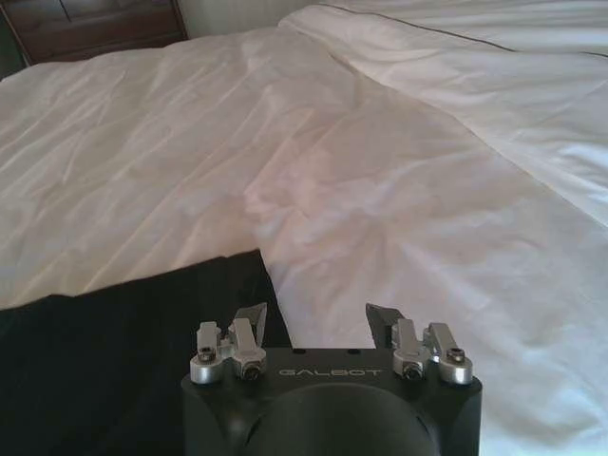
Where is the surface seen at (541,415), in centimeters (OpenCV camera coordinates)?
(17.7, 13.5, 27.0)

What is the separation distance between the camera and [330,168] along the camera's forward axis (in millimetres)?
526

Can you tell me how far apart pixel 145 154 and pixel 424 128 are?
475mm

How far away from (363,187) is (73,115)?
2.547ft

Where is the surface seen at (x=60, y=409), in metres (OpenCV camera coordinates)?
(-0.189, 0.142, 0.292)

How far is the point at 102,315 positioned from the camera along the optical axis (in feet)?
1.186

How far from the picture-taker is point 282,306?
369mm

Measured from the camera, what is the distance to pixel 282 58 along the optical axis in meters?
1.007

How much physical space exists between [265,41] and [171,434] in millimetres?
1187

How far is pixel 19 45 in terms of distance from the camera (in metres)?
2.591

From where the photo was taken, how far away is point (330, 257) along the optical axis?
0.407 meters

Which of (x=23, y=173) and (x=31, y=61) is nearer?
(x=23, y=173)

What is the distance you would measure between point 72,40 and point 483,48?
2987mm

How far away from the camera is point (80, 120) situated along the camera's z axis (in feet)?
2.772

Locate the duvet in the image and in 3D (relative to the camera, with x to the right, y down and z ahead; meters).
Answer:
[381, 190], at (0.106, -0.053, 0.481)

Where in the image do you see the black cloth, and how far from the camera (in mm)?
(114, 351), 331 mm

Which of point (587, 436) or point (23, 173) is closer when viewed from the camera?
point (587, 436)

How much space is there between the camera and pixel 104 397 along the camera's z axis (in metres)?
0.298

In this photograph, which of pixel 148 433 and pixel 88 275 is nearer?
pixel 148 433
